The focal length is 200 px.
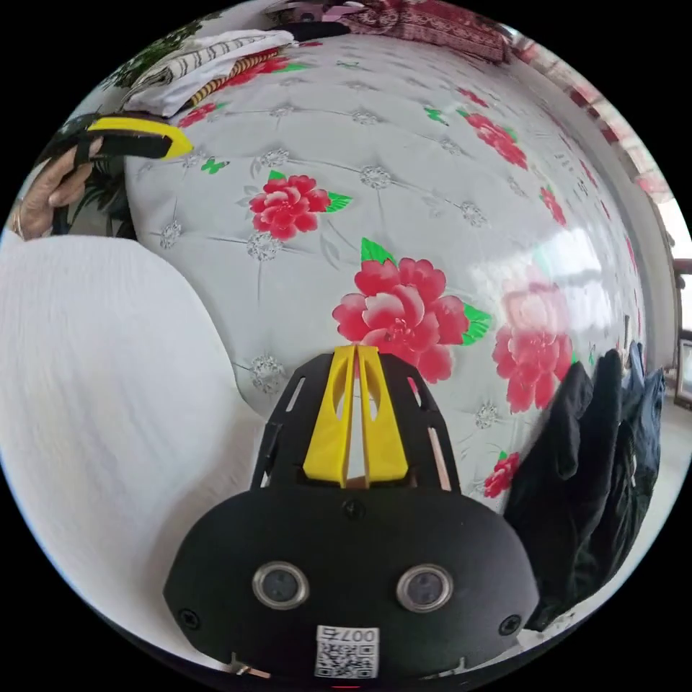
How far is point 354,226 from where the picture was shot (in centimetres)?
21.3

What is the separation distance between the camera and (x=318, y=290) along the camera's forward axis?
0.209m

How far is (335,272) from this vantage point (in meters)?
0.210

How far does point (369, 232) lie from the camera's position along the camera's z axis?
0.215 m

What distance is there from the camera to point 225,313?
196 millimetres
